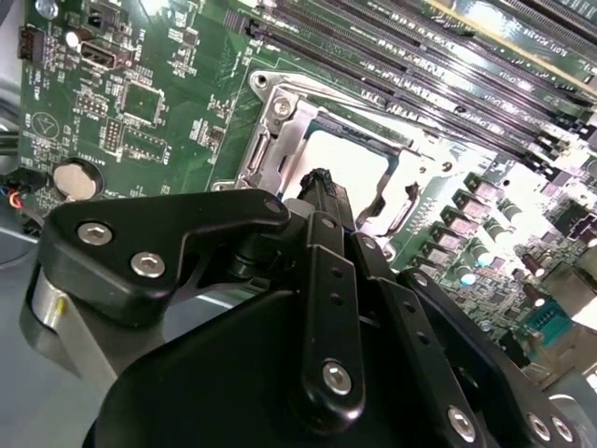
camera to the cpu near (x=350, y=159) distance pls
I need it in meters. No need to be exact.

~0.17 meters

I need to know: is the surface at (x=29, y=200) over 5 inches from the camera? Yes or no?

Yes

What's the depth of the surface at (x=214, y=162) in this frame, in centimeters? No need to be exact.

~18 centimeters

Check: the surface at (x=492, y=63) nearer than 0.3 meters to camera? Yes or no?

Yes

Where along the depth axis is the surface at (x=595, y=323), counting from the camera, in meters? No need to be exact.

~0.19 meters

